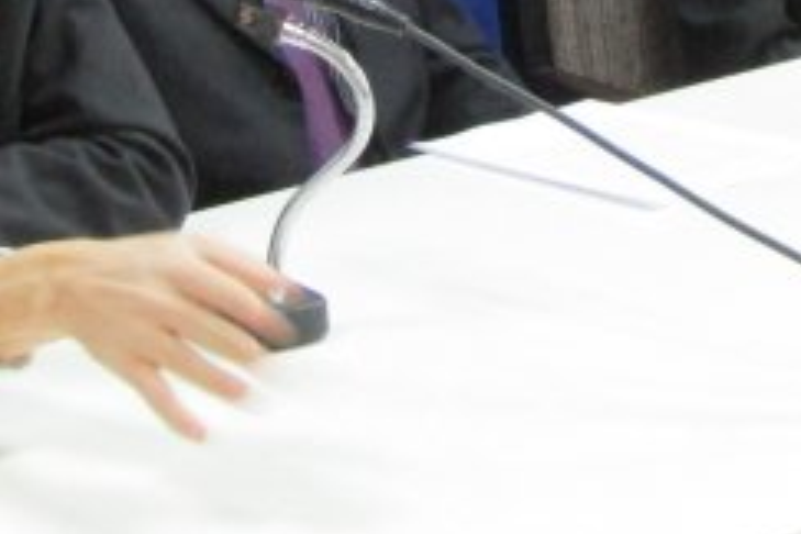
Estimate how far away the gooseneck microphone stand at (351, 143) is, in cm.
133.8
